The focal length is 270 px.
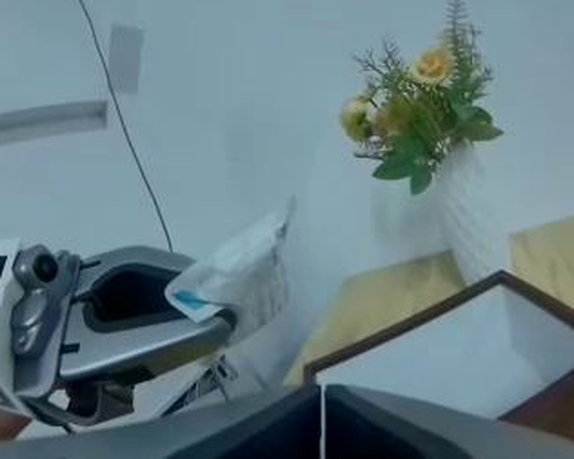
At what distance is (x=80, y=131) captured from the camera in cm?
66.1

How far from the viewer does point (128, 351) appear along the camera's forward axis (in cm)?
13.0

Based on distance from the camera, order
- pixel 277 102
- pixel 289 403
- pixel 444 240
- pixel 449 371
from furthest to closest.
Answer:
pixel 277 102, pixel 444 240, pixel 449 371, pixel 289 403

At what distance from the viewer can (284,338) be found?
2.420 ft

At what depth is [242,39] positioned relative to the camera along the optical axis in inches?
21.04

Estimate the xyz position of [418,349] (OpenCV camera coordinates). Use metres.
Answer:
(0.112, 0.103, 0.205)

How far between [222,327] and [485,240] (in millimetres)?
286

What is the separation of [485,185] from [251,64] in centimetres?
51.1

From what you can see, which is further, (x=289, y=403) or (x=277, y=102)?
(x=277, y=102)

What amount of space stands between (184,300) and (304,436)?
0.316ft

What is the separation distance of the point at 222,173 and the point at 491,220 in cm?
57.8

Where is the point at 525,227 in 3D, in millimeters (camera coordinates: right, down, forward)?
(403, -10, 365)

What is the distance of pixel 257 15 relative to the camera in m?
0.50

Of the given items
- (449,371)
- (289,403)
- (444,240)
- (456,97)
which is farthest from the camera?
(444,240)

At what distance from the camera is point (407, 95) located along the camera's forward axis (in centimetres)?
24.0

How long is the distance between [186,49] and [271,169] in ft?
1.28

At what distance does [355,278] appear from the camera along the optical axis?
56.1cm

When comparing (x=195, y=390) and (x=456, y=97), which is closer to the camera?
(x=456, y=97)

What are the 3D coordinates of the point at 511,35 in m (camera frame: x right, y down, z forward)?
(0.331, -0.309, 0.292)

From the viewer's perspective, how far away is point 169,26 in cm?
62.2

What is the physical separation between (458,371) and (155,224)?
0.80 m

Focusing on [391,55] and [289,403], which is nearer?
[289,403]

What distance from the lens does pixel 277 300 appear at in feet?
0.58
